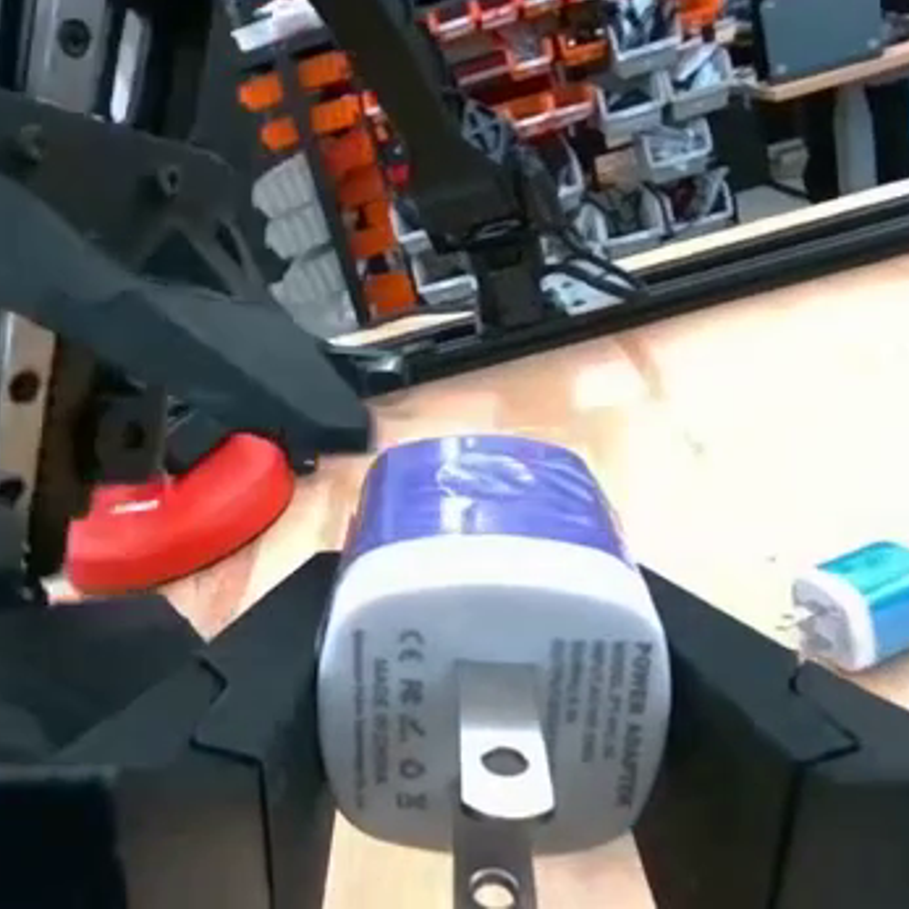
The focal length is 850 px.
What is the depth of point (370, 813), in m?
0.076
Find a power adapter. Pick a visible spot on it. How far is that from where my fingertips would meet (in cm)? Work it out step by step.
Where the fingertips would meet: pixel (463, 592), depth ≈ 10.9 cm
Power adapter: pixel (496, 648), depth ≈ 7.1 cm
Ahead = object depth − fingertip depth = 7.1 − 10.9 = -3.8 cm
Right of the fingertips ≈ -0.1 cm
Down from the fingertips ≈ -0.2 cm
Total distance = √(ahead² + right² + down²) = √((-3.8)² + (-0.1)² + (-0.2)²) = 3.8 cm
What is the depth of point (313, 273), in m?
2.719
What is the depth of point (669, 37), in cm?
199.7
